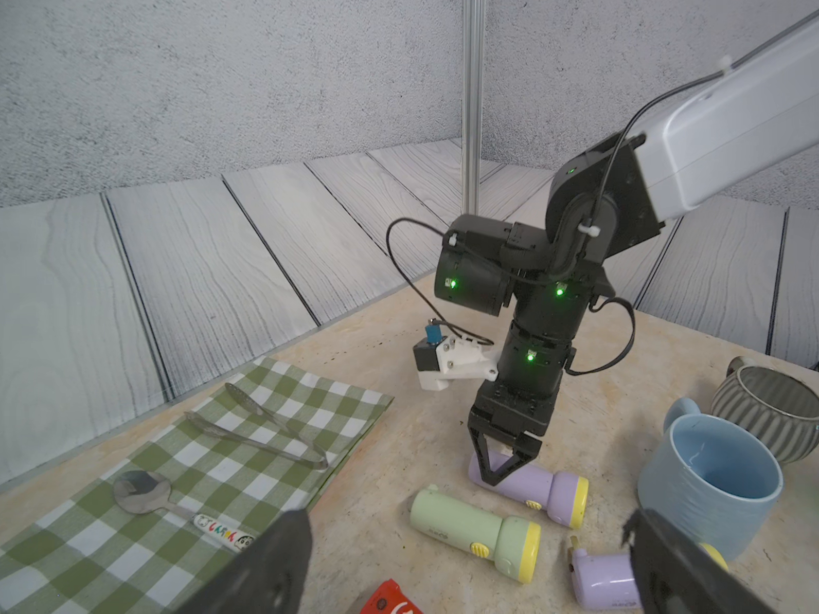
The grey ribbed bowl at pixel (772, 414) within 200 mm of the fingers' ends?
No.
How far does the hand have to reach forward to get level with the spoon? Give it in millimeters.
Around 165 mm.
Compared with the jaws, is the spoon on the left or the right?
Left.
